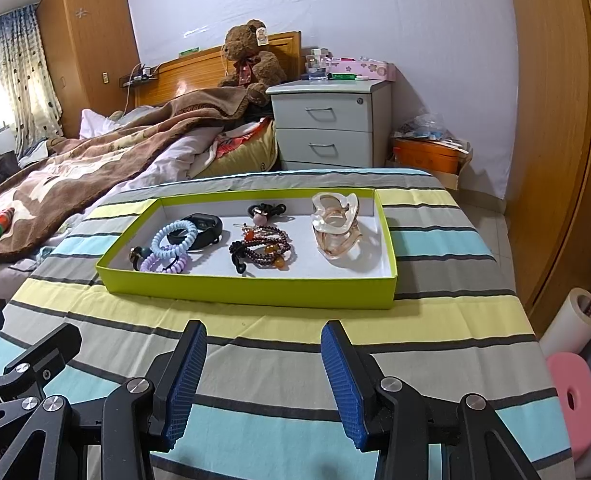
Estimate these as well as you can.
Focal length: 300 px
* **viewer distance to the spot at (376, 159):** 106.1 cm.
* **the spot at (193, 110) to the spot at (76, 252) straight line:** 96.3 cm.
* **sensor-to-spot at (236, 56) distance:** 112.8 cm.
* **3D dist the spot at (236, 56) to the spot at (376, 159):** 76.2 cm.
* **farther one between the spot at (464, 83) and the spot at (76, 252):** The spot at (464, 83).
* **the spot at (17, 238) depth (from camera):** 49.0 cm.
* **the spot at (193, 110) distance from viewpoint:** 110.4 cm.
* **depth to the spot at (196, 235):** 29.1 cm.
